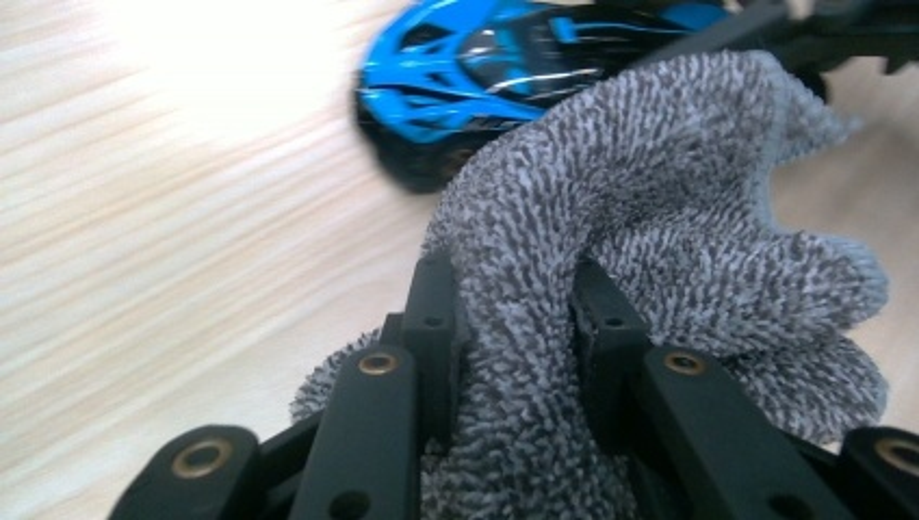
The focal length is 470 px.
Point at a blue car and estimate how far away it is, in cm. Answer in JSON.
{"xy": [473, 61], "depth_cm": 14.4}
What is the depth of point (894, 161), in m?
0.193
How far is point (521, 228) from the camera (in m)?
0.081
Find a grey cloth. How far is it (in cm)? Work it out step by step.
Pixel: (623, 183)
Edge pixels: (460, 286), (885, 286)
Span in the image = 885 − 460 = 425 px
Actual span ≈ 7.3 cm
Depth = focal length × actual span / span in the image = 470 × 7.3 / 425 = 8.1 cm
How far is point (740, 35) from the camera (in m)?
0.118
